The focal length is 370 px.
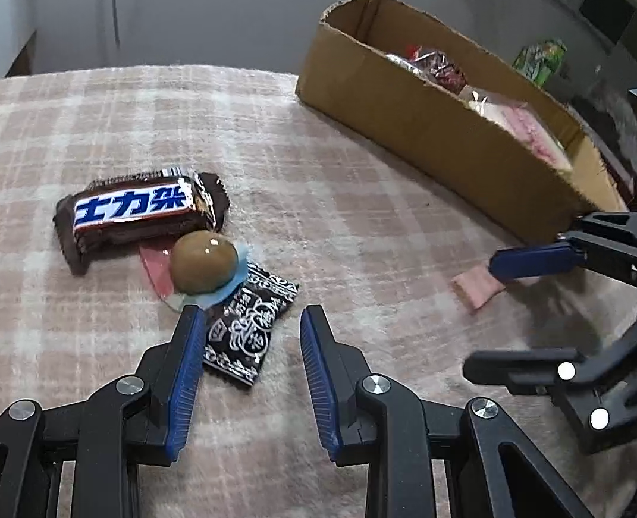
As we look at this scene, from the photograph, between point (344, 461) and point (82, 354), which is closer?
point (344, 461)

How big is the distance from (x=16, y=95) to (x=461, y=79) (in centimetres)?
35.4

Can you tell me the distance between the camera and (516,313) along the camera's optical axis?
20.1cm

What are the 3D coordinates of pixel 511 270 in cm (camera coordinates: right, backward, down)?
(11.8, -20.0, 1.0)

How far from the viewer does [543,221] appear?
215 millimetres

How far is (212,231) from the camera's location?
14.4 cm

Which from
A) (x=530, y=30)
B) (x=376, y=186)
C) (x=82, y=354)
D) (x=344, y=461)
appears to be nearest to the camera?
(x=344, y=461)

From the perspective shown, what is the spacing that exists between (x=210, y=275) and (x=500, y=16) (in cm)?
90.8

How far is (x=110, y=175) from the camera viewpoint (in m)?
0.156

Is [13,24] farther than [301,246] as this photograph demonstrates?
Yes

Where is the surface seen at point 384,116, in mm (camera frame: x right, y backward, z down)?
(44, -215, -87)

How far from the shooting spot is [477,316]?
0.621 ft

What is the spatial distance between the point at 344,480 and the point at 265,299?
0.080 meters

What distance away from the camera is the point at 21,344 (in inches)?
4.07

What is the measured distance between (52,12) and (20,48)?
0.099 m

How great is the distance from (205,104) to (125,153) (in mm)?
63

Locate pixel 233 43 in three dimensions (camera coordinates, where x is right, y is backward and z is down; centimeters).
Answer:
(-14.3, -56.8, -39.1)

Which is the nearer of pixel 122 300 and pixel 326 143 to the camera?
pixel 122 300

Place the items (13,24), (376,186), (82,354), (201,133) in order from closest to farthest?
(82,354) → (201,133) → (376,186) → (13,24)

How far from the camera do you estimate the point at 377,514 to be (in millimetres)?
51

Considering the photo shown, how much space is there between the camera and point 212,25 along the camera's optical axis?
1.723 feet

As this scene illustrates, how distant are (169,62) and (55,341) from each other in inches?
24.41

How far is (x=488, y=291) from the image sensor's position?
20.0 centimetres
